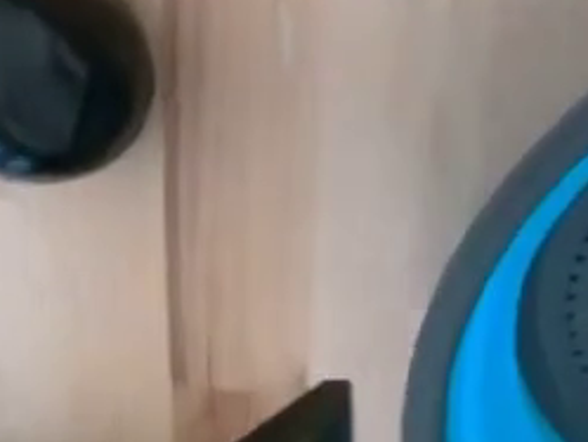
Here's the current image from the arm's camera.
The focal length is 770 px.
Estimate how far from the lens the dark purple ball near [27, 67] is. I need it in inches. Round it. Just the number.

8

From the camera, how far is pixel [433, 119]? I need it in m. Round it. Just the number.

0.22

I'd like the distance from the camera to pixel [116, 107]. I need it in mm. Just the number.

201

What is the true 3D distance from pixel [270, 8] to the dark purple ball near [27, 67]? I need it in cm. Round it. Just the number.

6

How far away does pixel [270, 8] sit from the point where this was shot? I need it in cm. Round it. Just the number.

22

